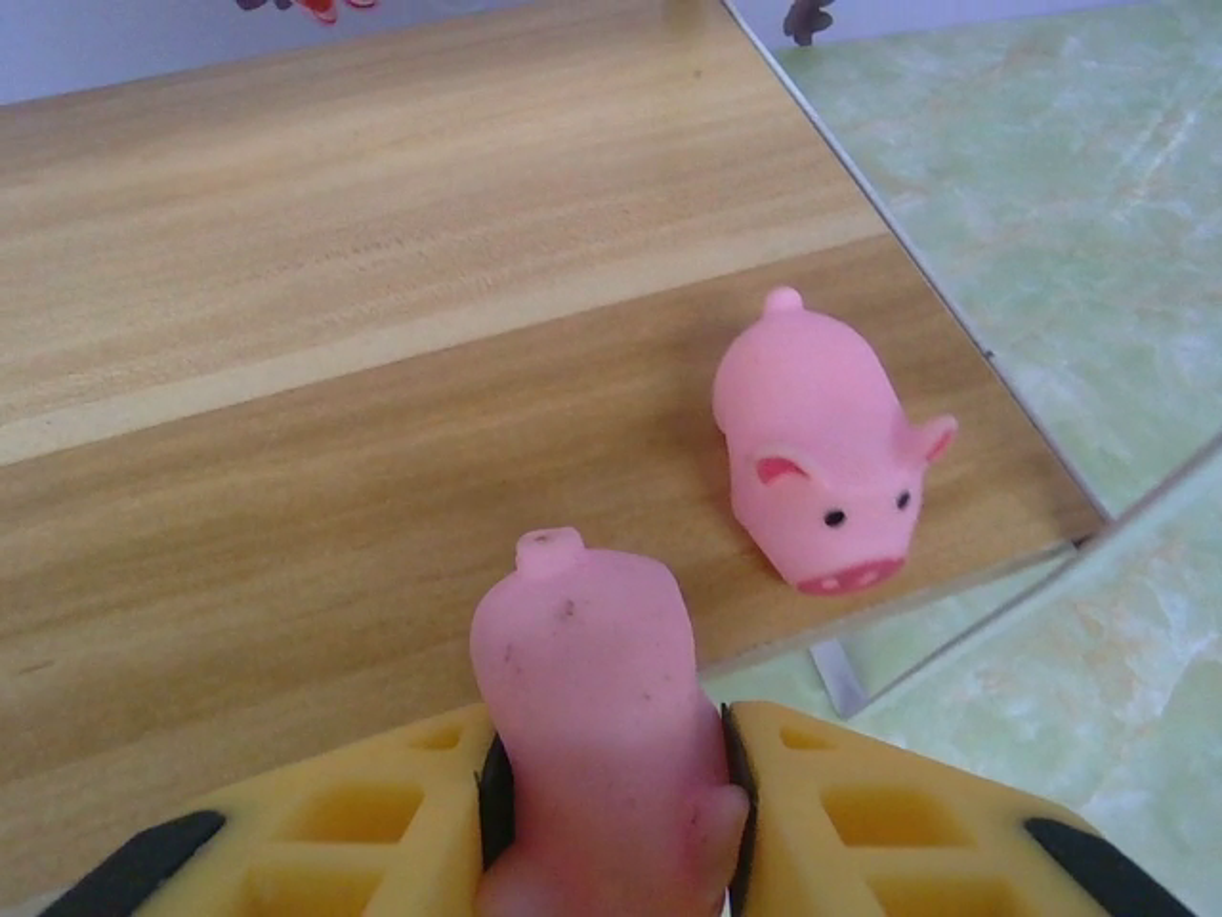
Q: When swapping the shelved pig at (825, 449) and the held pig at (583, 652), which object travels toward the left of the frame: the shelved pig at (825, 449) or the held pig at (583, 652)? Return JSON.
A: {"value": "the shelved pig"}
Q: If a robot wrongly reported which side of the shelved pig at (825, 449) the held pig at (583, 652) is on, what did it report, left or right? Return JSON.
A: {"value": "right"}
